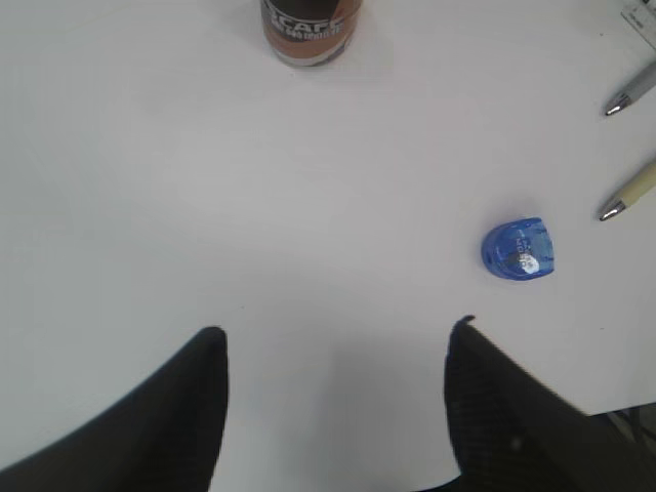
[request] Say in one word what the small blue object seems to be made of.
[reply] Plastic
[request] The coffee located at (311, 25) vs the blue sharpener located at (519, 252): is the first one nearer the camera?
[reply] Yes
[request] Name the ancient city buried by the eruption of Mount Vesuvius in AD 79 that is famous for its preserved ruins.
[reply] Pompeii
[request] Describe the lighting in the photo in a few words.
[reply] Soft and fairly even
[request] please estimate depth for the point at (245, 308)
[reply] 31.3cm
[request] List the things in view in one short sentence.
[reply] A brown container with white lettering, a small blue object, two pens and part of a white item with dark markings are on a white table, with two dark gripper fingers in front.
[request] So how far away from us is the point at (155, 55) in this picture?
[reply] 31.4cm
[request] What distance is the point at (245, 403) from the camera at?
[reply] 31.1cm
